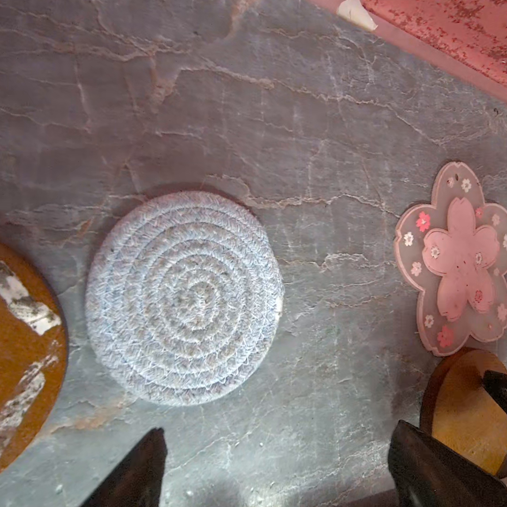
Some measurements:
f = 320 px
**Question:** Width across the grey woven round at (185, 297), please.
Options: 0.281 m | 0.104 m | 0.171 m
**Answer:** 0.104 m

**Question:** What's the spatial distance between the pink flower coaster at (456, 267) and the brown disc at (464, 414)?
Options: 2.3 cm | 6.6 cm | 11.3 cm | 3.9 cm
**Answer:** 11.3 cm

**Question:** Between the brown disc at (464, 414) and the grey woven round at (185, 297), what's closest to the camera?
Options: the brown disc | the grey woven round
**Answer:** the grey woven round

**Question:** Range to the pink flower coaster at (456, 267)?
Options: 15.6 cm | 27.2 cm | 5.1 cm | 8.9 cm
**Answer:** 27.2 cm

